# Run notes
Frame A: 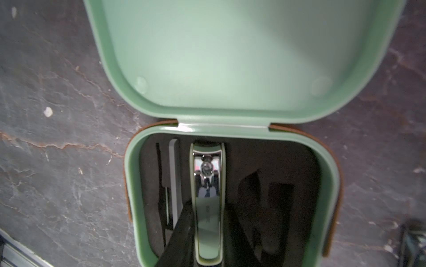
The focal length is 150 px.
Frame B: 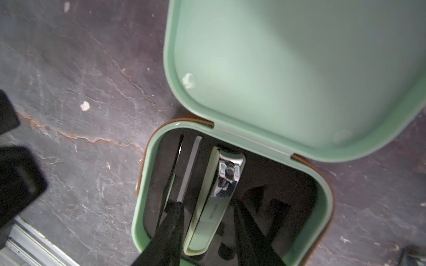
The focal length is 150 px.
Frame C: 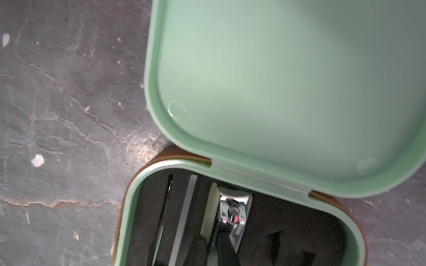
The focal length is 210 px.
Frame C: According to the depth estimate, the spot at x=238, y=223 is 10 cm from the camera.
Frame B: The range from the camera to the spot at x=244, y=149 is 9 cm.
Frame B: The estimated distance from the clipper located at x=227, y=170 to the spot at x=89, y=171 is 12 cm.
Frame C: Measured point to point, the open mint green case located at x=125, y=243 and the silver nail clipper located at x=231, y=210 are 5 cm apart.
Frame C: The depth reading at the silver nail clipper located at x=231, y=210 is 10 cm.
